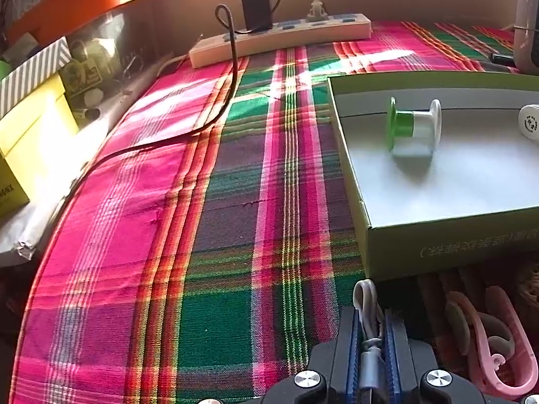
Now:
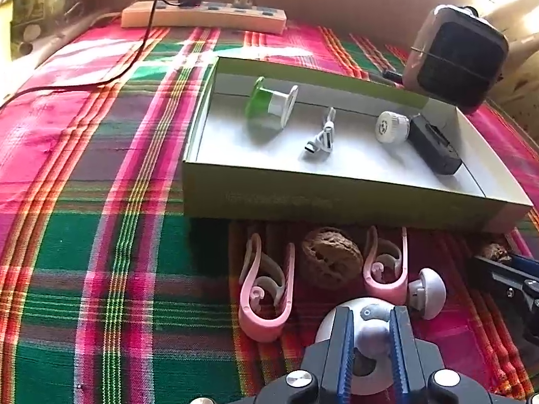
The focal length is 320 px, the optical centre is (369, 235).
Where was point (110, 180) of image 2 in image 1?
[249, 244]
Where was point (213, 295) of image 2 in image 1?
hidden
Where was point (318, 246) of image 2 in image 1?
[538, 289]
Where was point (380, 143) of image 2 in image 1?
[531, 140]
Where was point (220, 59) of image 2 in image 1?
[330, 80]
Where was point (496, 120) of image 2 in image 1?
out of view
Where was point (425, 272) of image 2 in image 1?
out of view
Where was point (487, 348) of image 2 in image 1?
out of view
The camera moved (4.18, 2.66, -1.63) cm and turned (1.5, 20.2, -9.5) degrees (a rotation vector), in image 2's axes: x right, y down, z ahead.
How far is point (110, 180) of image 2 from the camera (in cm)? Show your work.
Match in image 1: (249, 244)
Lens distortion: too large to triangulate
Estimated depth: about 14.0 cm
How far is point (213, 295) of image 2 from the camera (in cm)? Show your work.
Match in image 1: hidden, so can't triangulate
Estimated depth: about 13.1 cm
